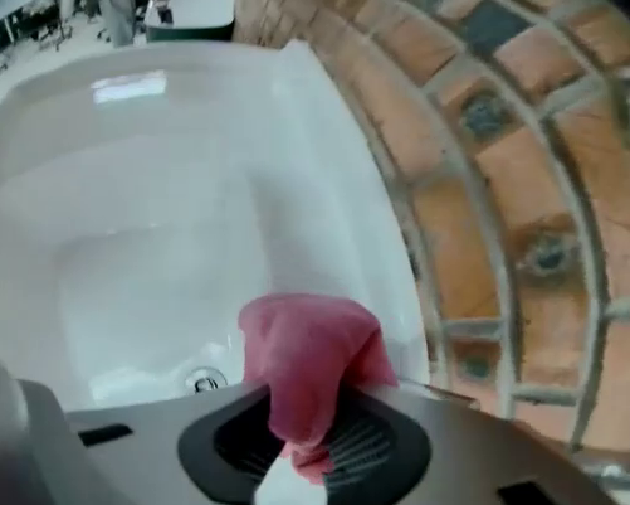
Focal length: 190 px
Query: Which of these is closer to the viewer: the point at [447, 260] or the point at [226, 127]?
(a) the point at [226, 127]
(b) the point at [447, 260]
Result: (b)
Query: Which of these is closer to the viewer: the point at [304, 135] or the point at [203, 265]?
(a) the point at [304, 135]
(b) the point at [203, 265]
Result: (b)
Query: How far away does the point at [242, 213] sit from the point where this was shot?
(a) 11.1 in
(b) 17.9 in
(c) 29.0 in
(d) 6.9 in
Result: (d)
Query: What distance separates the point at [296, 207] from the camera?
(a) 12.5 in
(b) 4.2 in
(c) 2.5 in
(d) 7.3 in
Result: (d)
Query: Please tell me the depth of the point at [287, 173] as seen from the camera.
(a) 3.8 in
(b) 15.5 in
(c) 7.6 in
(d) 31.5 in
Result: (c)
